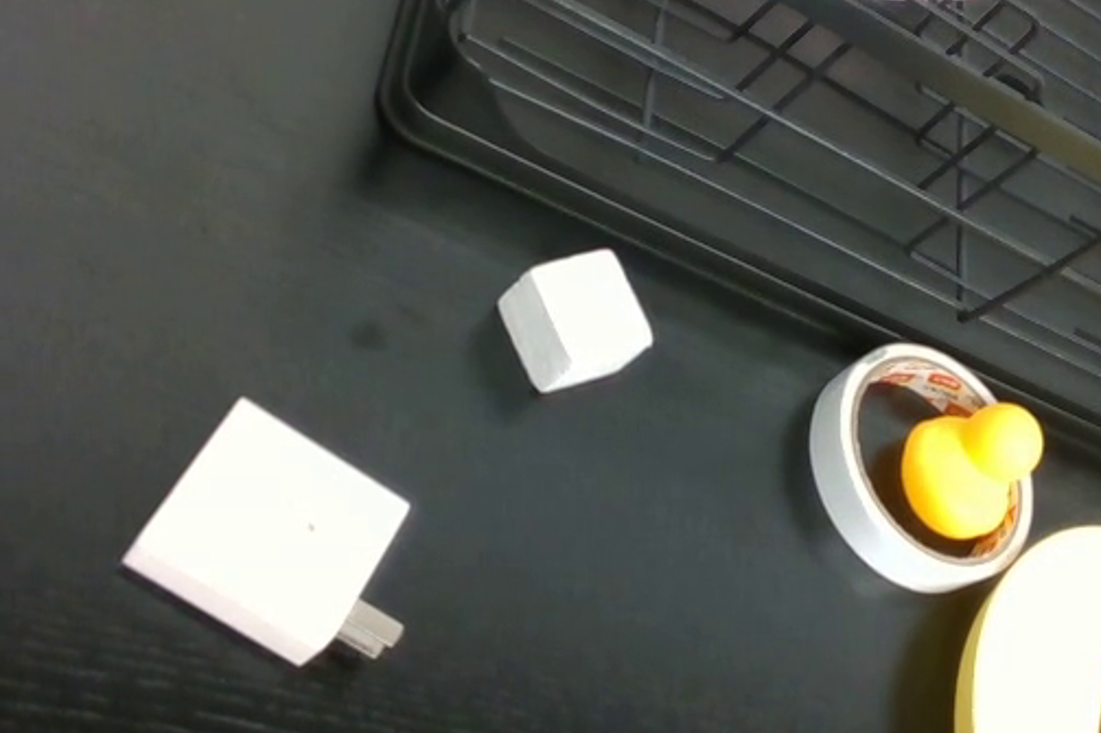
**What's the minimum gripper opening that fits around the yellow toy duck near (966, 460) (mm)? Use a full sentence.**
To fit around the yellow toy duck near (966, 460), the fingers should spread 50 mm.

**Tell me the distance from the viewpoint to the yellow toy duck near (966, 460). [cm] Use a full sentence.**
Looking through the camera, the yellow toy duck near (966, 460) is about 49.1 cm away.

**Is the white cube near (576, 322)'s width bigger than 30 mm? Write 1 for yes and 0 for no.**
1

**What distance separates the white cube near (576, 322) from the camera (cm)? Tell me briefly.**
The white cube near (576, 322) sits 42.2 cm from the camera.

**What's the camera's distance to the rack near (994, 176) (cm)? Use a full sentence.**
From the lens, the rack near (994, 176) is about 60.9 cm away.

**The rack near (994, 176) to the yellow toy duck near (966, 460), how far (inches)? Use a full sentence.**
The estimated distance from the yellow toy duck near (966, 460) to the rack near (994, 176) is 7.0 in.

